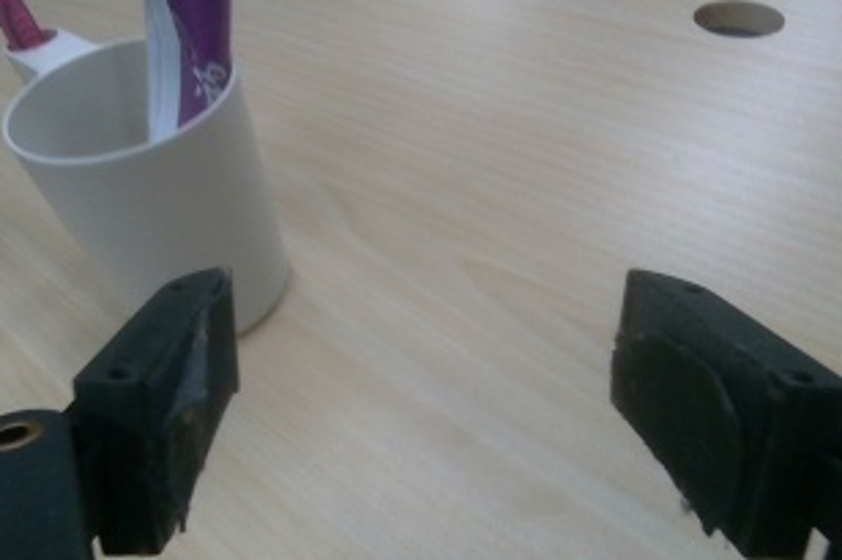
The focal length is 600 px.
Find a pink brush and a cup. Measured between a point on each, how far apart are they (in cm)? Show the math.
Pink brush: pixel (28, 36), depth ≈ 21.9 cm
Cup: pixel (159, 203), depth ≈ 18.2 cm
Gap across the image ≈ 9.1 cm
Depth gap = 21.9 − 18.2 = 3.7 cm
Straight-line distance = √(gap across the image² + depth gap²) = √(9.1² + 3.7²) = 9.8 cm
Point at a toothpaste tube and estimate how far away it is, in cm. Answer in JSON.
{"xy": [181, 25], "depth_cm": 18.5}
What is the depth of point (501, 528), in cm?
18.0
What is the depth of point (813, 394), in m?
0.065
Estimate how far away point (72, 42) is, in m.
0.219
